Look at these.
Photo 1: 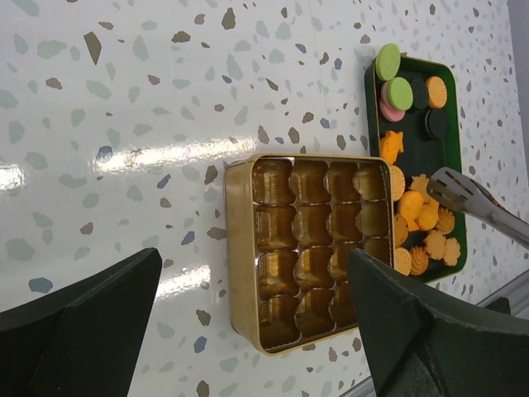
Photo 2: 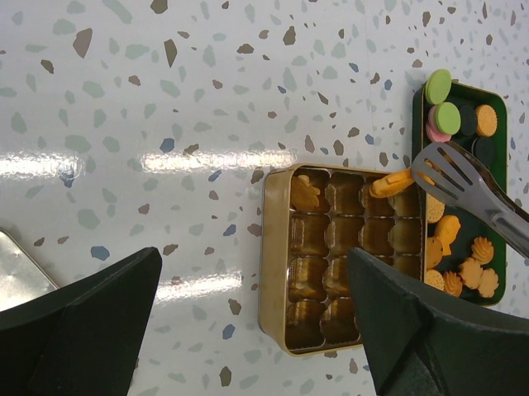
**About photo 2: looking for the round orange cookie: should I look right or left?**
Right.

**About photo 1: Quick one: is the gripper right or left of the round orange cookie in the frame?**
Left.

